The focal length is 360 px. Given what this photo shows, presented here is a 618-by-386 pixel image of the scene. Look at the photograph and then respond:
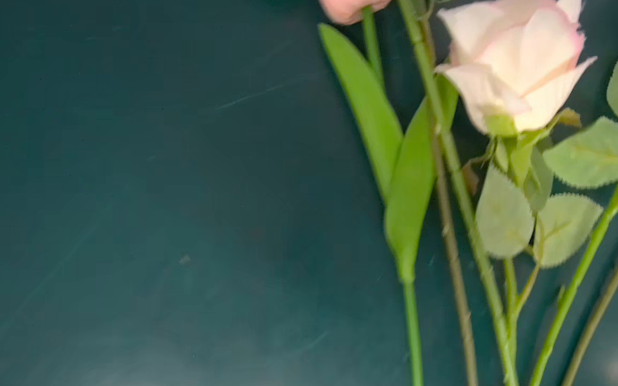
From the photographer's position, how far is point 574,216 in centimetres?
16.7

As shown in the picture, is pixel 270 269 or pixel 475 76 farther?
pixel 270 269

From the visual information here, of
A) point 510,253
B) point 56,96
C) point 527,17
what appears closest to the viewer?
point 527,17

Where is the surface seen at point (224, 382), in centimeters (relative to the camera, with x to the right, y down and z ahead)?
(-3.7, 8.0, 16.3)

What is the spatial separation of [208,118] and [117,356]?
0.104m

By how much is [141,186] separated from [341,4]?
115 mm

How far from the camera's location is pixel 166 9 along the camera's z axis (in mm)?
185

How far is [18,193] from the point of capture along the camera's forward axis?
17.4cm

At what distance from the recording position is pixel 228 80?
0.180 meters

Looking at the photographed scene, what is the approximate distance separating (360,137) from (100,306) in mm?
133

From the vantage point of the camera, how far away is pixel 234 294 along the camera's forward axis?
0.551 feet

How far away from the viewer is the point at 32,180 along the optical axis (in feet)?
0.574

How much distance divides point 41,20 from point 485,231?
0.213 metres

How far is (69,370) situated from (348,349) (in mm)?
116

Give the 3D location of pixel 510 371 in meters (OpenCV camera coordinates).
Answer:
(0.097, 0.081, 0.151)

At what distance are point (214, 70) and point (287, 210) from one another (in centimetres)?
6.8

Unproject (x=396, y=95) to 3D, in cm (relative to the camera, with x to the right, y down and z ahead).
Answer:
(4.5, -4.5, 18.0)

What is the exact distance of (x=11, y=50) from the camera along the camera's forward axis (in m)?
0.182

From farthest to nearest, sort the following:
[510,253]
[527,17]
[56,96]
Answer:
[56,96], [510,253], [527,17]

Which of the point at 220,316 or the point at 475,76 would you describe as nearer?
the point at 475,76

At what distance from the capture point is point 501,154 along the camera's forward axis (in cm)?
15.8

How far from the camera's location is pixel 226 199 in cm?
17.3

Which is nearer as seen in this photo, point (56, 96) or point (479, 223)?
point (479, 223)
